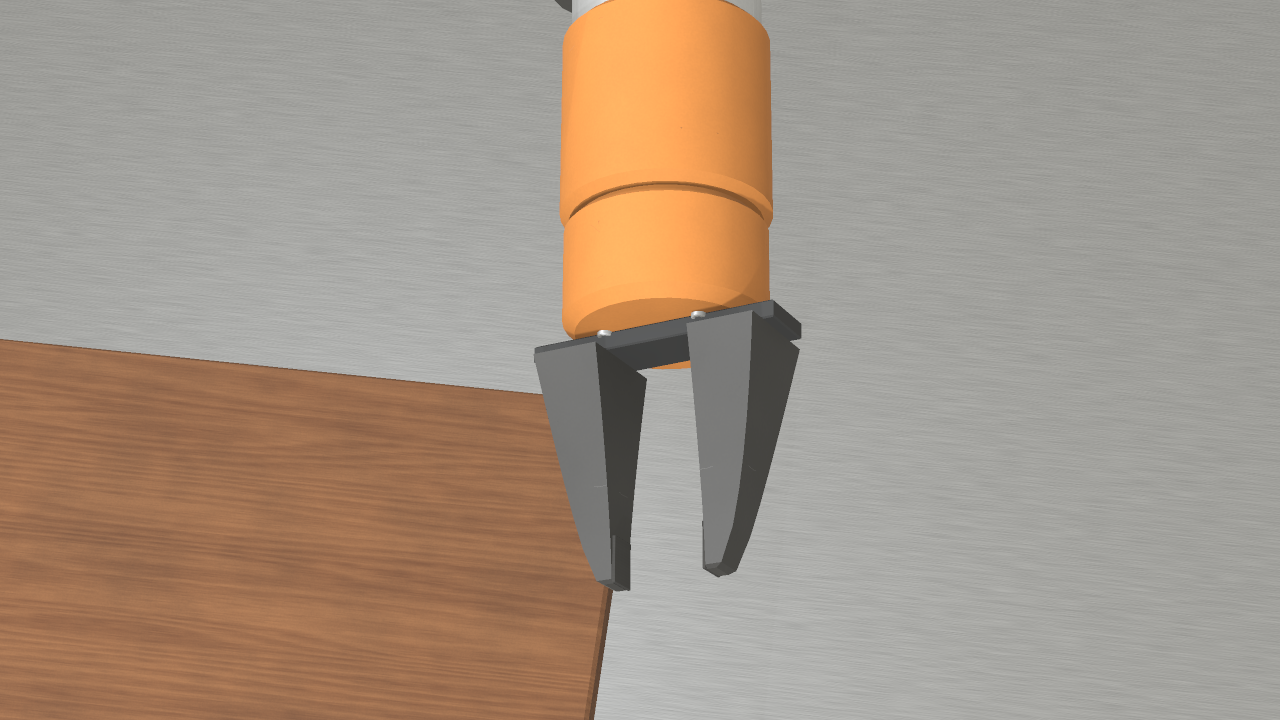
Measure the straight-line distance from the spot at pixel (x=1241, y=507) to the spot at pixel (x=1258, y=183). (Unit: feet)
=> 1.0
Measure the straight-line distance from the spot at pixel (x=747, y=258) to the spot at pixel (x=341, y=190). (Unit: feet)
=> 4.1
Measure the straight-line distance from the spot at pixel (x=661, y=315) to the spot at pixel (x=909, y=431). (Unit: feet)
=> 3.7
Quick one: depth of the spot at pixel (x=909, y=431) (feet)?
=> 6.2
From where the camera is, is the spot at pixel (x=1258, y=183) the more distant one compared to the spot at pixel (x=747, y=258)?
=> Yes.
